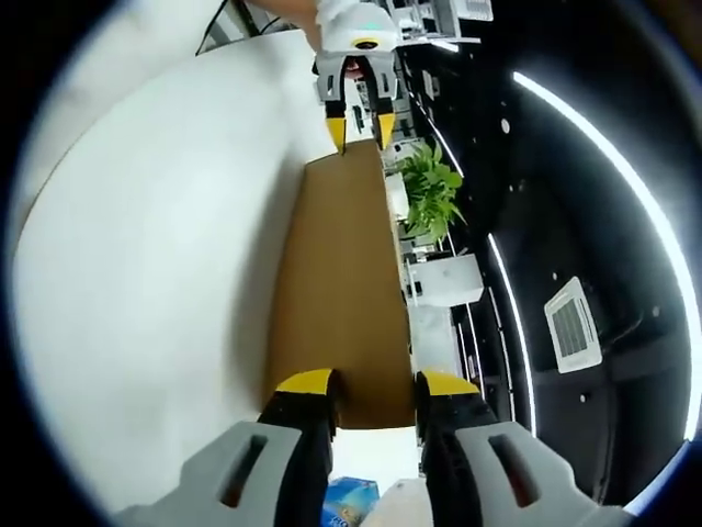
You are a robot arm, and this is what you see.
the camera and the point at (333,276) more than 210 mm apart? no
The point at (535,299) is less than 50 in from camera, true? no
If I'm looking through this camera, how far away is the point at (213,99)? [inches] Somewhere near 4.3 in.
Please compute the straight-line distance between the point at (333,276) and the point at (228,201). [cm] Looks like 9.3 cm.
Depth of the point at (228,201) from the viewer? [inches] 5.3 in, roughly.
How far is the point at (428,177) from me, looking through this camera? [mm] That's 710 mm.
